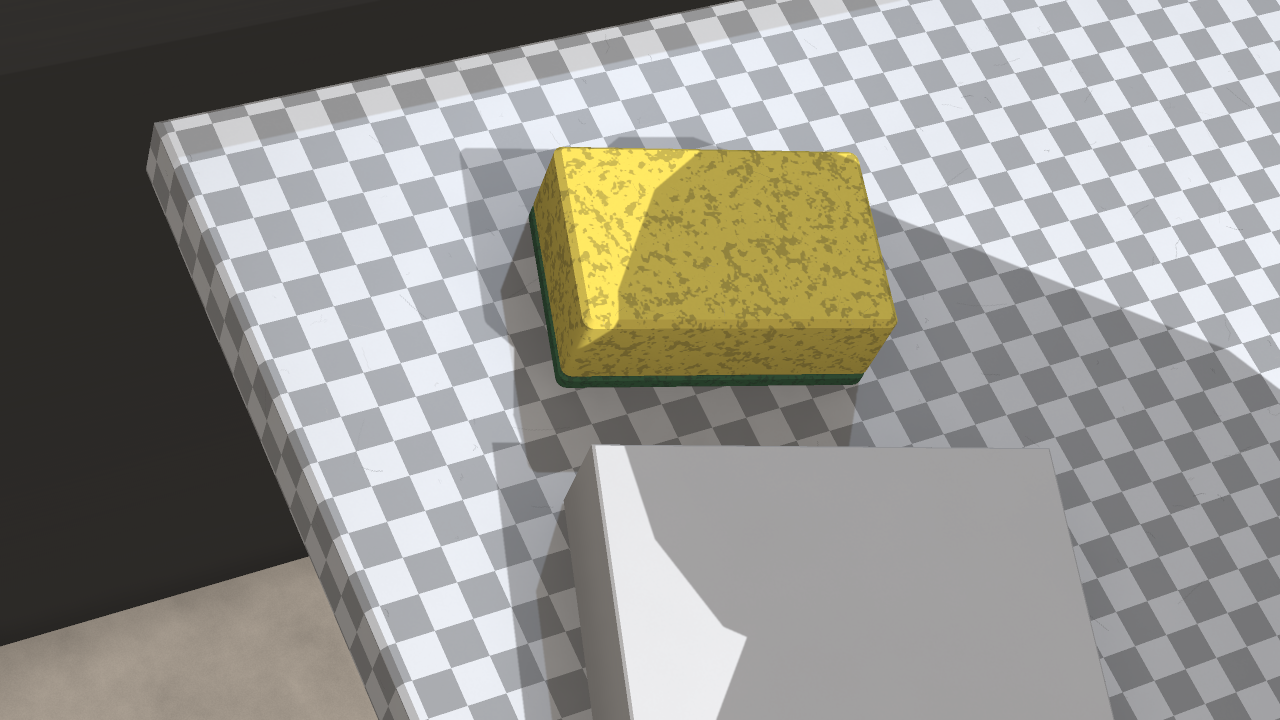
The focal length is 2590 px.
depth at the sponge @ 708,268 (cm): 78
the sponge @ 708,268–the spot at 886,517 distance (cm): 9
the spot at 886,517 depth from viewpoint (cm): 76
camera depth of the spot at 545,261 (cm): 80
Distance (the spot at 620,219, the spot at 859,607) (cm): 14
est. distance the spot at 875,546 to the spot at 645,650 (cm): 8
